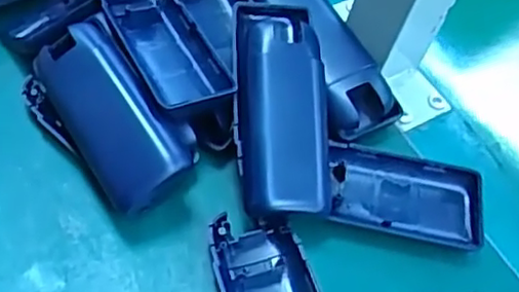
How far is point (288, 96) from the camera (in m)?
0.343
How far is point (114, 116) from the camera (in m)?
0.335
